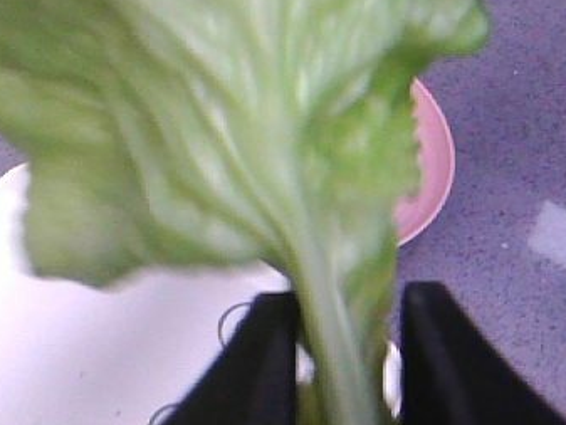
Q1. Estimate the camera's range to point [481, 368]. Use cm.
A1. 9.8

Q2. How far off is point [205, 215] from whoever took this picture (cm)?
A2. 11.4

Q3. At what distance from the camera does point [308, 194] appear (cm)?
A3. 11.4

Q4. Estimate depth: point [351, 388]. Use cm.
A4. 11.1

